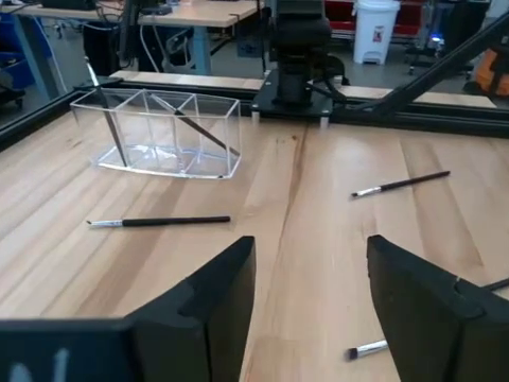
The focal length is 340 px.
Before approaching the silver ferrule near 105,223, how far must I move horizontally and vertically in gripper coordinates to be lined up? left: 7.3 in / down: 3.4 in
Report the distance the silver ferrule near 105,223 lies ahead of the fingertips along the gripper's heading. about 8.3 in
